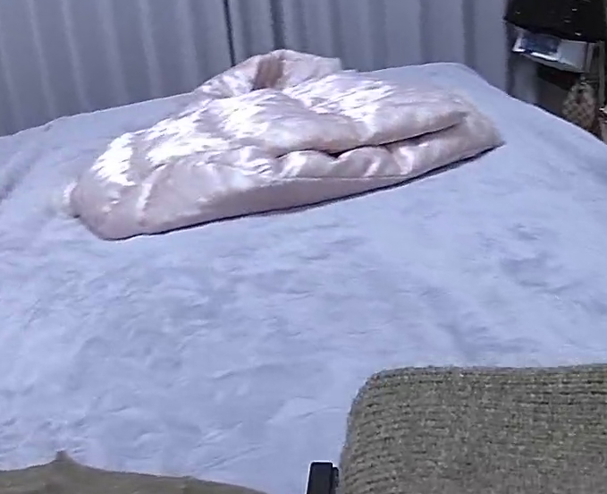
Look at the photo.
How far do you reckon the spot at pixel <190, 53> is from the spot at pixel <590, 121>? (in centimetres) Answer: around 126.9 centimeters
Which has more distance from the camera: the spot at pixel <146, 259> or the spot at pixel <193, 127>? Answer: the spot at pixel <193, 127>
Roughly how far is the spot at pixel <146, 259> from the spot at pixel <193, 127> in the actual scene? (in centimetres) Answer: around 35.1 centimeters
